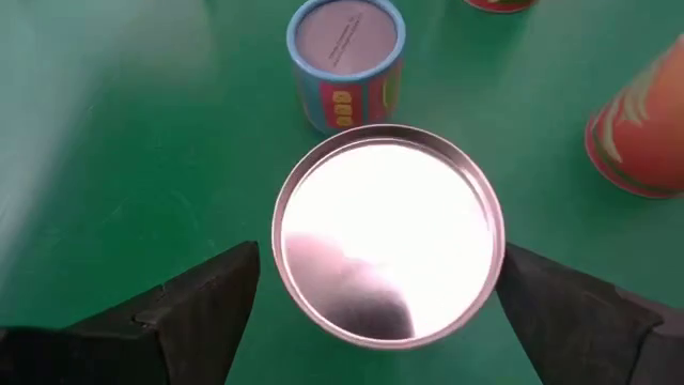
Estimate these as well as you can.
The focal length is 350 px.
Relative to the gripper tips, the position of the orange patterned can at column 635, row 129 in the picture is higher.
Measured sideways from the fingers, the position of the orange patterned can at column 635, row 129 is 0.142 metres to the right.
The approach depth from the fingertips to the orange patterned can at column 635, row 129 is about 0.084 metres.
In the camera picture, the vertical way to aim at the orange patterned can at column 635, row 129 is up.
